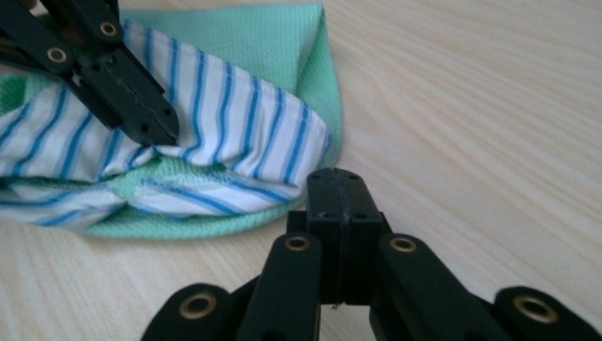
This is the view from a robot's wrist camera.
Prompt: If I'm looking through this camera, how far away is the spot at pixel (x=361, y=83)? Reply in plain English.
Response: Approximately 17.8cm.

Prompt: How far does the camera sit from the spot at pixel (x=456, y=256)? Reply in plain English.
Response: The spot at pixel (x=456, y=256) sits about 12.9cm away.

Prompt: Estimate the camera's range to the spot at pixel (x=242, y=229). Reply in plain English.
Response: That's 13.5cm.

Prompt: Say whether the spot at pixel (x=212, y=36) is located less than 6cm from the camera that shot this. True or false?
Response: false

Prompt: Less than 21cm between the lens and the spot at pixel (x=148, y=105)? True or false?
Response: true

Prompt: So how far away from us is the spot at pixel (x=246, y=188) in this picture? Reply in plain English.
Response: About 13.1cm.

